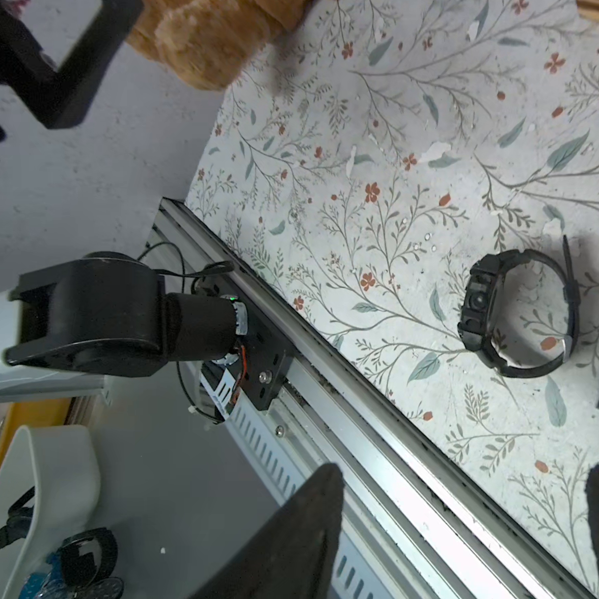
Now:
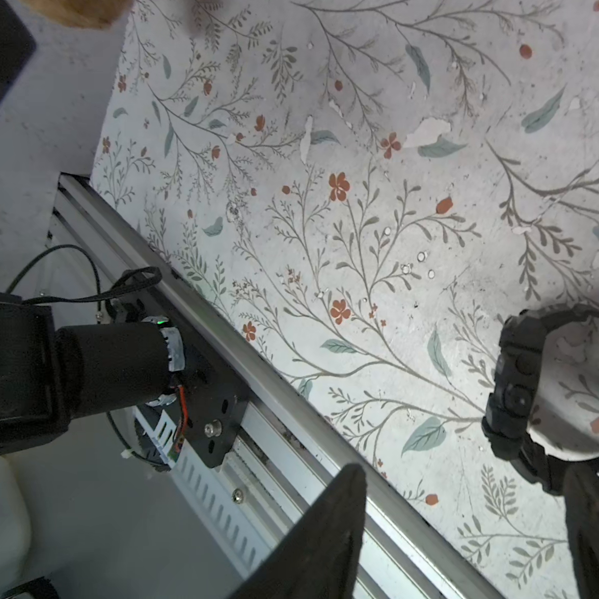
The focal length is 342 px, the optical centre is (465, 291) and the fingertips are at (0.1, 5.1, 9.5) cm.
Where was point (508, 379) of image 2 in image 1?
[471, 289]
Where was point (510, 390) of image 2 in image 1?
[471, 295]
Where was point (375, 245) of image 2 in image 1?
[395, 231]
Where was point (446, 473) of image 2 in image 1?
[439, 394]
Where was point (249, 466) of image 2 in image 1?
[289, 409]
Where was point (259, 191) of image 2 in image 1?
[313, 199]
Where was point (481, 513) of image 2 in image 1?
[463, 421]
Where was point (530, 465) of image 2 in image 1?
[490, 356]
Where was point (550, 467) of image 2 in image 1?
[505, 364]
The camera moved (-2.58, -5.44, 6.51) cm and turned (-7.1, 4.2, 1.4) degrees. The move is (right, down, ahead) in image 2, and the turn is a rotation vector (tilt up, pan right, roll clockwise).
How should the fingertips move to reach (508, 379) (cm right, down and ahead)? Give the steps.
Match in image 1: (471, 289)
Lens distortion: small
Without the rotation = (471, 289) rotated by (7.1, -4.2, -1.4) degrees = (445, 246)
Shift in y = 246 - 379 = -133 px
Pixels from centre = 246 - 291 = -45 px
Depth = (focal length × move down - pixels from centre × move ahead) / shift = (342 × (-5.44) - (-45) × 6.51) / (-133) = (-1860.48 - (-292.95)) / (-133) = -1567.53 / (-133) = 11.8 cm
Right of the camera ≈ 1.5 cm
Down from the camera ≈ 2.8 cm
From the fingertips = (right, down, depth) - fingertips = (1.5, 2.8, 11.8) - (0.1, 5.1, 9.5) = (1.4, -2.3, 2.3) cm
Is that point where the fingertips would close? no
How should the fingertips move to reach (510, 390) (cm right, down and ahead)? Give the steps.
Match in image 1: (471, 295)
Lens distortion: small
Without the rotation = (471, 295) rotated by (7.1, -4.2, -1.4) degrees = (445, 253)
Shift in y = 253 - 390 = -137 px
Pixels from centre = 253 - 291 = -38 px
Depth = (focal length × move down - pixels from centre × move ahead) / shift = (342 × (-5.44) - (-38) × 6.51) / (-137) = (-1860.48 - (-247.38)) / (-137) = -1613.1 / (-137) = 11.8 cm
Right of the camera ≈ 1.6 cm
Down from the camera ≈ 3.2 cm
From the fingertips = (right, down, depth) - fingertips = (1.6, 3.2, 11.8) - (0.1, 5.1, 9.5) = (1.5, -1.9, 2.3) cm
Is that point where the fingertips would close? no
